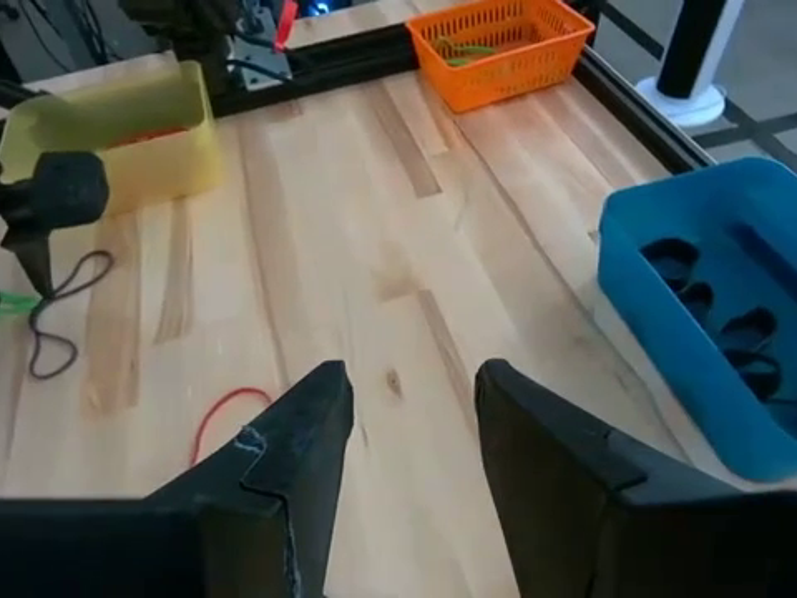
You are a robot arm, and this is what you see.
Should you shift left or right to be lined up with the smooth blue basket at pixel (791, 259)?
My answer: right.

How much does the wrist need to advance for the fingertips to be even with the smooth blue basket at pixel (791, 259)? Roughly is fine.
25 centimeters ahead.

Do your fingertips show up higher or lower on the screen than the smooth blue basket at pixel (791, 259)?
In the photo, the fingertips appear lower than the smooth blue basket at pixel (791, 259).

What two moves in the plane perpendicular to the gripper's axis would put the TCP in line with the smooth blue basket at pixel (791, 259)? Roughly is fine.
Shift 27 centimeters right and 5 centimeters down.

